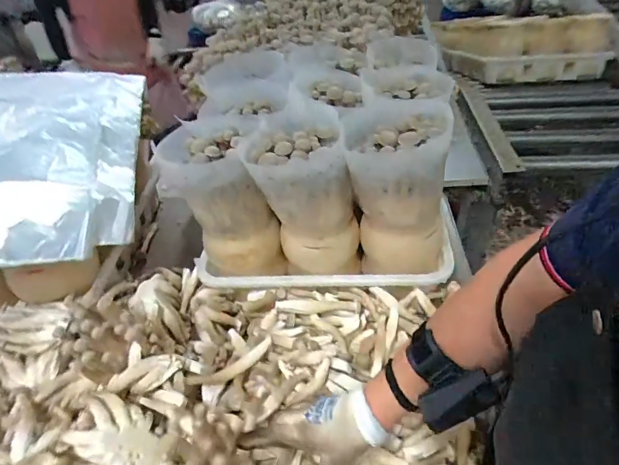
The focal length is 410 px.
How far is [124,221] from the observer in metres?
0.612

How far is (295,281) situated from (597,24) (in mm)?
1603

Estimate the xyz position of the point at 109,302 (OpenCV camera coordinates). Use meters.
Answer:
(-0.283, 0.099, 0.578)

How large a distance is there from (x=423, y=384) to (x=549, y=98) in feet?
4.295

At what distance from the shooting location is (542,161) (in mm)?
1073

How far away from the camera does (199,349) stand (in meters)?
0.669

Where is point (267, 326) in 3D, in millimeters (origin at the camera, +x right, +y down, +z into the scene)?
(-68, 153, 662)

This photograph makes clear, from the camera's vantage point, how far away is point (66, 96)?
0.735m

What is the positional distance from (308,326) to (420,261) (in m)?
0.211

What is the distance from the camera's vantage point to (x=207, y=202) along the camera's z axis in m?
0.606

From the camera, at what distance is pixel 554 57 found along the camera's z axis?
1472mm

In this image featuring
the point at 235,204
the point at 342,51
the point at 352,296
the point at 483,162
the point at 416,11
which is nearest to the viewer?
the point at 235,204

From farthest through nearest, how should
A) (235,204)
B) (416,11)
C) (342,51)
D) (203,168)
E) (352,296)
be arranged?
1. (416,11)
2. (342,51)
3. (352,296)
4. (235,204)
5. (203,168)

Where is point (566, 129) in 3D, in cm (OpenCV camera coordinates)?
(76.9, -30.9, 122.2)

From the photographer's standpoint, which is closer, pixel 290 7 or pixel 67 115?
pixel 67 115

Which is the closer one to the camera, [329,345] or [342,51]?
[329,345]

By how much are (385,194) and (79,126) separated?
1.636 ft

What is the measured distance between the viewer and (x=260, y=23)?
0.991m

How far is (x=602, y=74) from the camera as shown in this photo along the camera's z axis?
1.569 m

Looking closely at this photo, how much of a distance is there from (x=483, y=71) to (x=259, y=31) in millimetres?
1015

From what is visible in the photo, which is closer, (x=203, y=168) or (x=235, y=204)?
(x=203, y=168)

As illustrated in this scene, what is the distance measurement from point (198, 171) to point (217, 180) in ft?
0.091

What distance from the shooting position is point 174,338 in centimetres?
66.5
